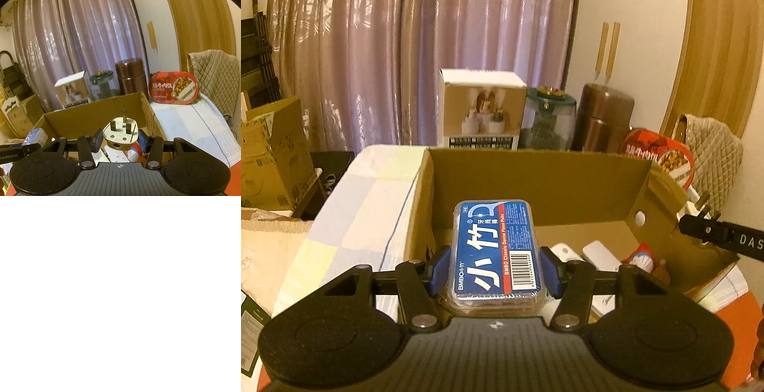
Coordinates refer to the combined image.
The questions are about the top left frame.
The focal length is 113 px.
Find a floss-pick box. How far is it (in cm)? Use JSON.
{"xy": [34, 136], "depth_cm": 18.4}
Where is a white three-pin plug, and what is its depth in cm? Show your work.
Position in the image: (120, 134)
Edges: (107, 146), (135, 121)
Size in the image = sqrt((135 - 107)^2 + (146 - 121)^2) = 38 px
True size ≈ 4.8 cm
Distance from the camera = focal length * true size / size in the image = 113 * 4.8 / 38 = 14.3 cm
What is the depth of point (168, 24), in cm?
42.2
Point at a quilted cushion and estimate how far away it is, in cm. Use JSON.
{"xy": [214, 78], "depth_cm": 40.3}
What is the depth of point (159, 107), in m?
0.433
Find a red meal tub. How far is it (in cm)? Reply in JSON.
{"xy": [173, 88], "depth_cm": 40.3}
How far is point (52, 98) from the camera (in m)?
1.494
